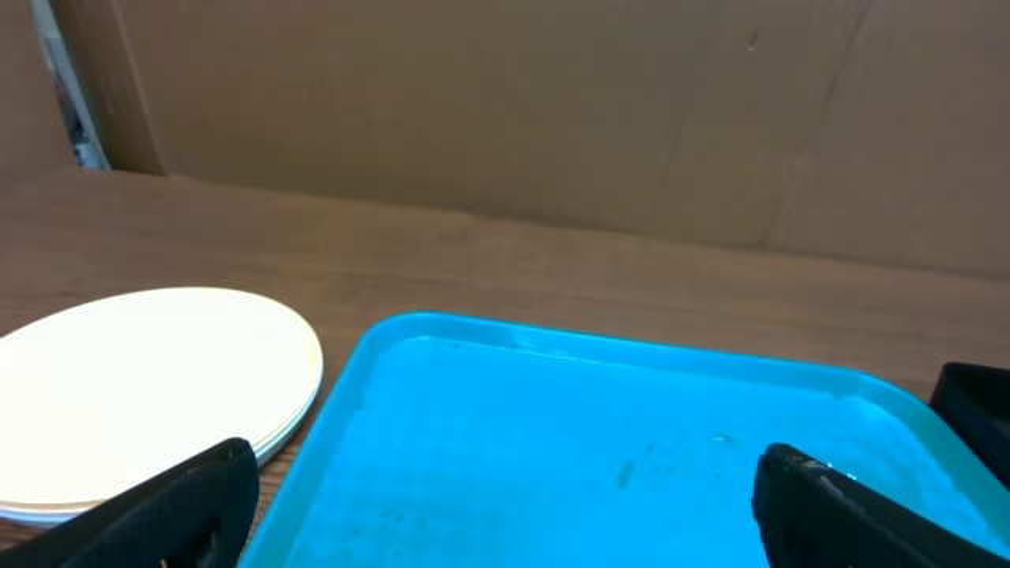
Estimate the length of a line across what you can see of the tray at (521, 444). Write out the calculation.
Physical span: about 41.3 cm
Opposite edges: (306, 440), (958, 440)
Span in the image = 958 - 306 = 652 px
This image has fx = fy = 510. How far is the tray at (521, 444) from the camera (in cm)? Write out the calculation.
Distance from the camera = focal length * physical span / span in the image = 510 * 41.3 / 652 = 32.3 cm
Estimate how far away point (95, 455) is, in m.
0.267
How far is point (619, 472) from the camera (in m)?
0.299
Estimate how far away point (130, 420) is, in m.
0.289
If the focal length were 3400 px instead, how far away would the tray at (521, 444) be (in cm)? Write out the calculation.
Distance from the camera = focal length * physical span / span in the image = 3400 * 41.3 / 652 = 215.4 cm
